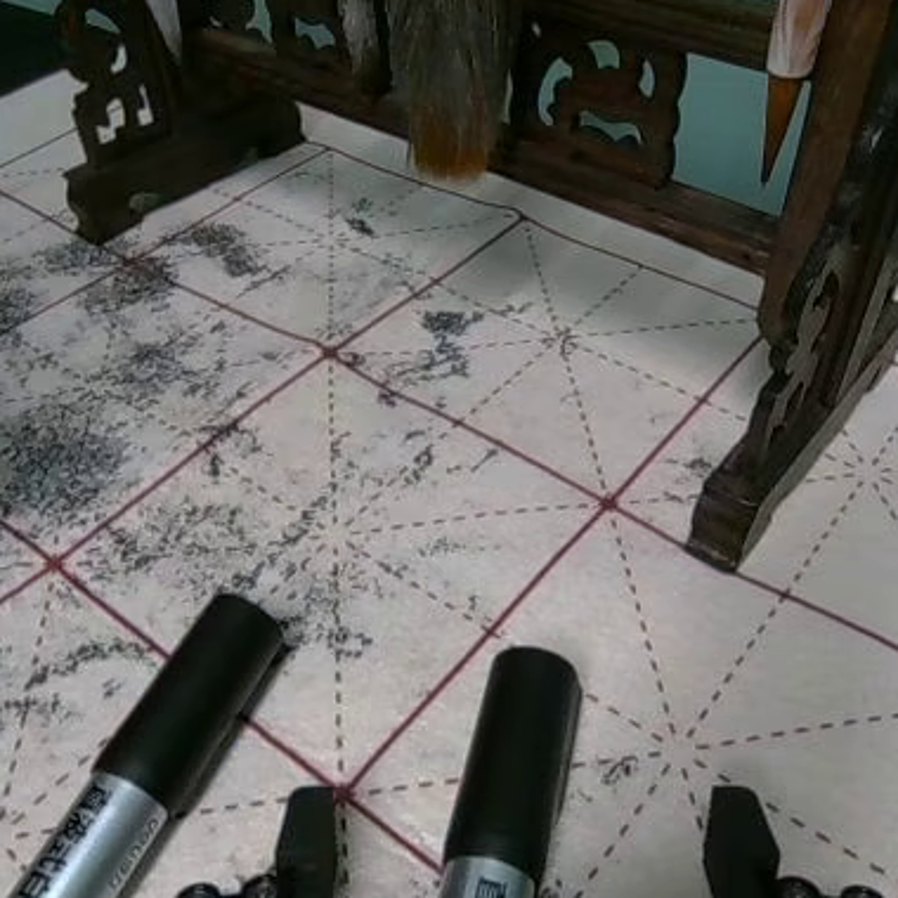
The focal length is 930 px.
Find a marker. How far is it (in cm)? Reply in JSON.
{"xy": [161, 757], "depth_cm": 18.3}
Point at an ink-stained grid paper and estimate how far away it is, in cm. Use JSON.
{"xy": [424, 417], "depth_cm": 26.8}
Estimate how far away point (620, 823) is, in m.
0.187
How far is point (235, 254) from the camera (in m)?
0.329
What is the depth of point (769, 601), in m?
0.222
